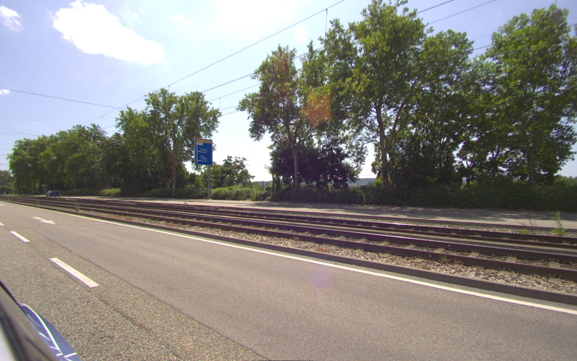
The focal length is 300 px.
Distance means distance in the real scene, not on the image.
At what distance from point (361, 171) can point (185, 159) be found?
31921 mm

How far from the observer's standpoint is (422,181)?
23812mm

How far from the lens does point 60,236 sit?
9.26 metres

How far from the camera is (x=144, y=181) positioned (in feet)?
175

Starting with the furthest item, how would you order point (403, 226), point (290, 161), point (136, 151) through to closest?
point (136, 151) → point (290, 161) → point (403, 226)

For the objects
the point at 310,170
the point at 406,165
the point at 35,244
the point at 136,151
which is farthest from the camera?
the point at 136,151

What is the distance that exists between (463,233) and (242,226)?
7605 millimetres

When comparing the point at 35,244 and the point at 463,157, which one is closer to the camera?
the point at 35,244

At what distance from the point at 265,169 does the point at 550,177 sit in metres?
26.2

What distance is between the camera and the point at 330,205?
87.0 feet

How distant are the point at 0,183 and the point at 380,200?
5643 centimetres

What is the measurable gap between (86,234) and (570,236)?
14.1m

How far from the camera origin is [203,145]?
130 feet

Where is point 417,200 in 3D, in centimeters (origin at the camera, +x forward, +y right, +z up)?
(2263, 1006, -153)

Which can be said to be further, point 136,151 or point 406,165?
point 136,151

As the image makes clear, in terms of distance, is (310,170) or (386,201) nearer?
(386,201)

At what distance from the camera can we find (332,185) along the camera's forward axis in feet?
104

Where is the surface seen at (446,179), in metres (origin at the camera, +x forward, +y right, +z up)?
(23.73, 12.85, 0.02)

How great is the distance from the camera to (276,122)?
101ft

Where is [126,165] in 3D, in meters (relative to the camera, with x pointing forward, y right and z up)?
(54.40, -28.52, 2.55)

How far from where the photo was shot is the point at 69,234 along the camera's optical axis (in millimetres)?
9909

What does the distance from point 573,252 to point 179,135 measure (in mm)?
47880

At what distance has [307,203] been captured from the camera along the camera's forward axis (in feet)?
96.2
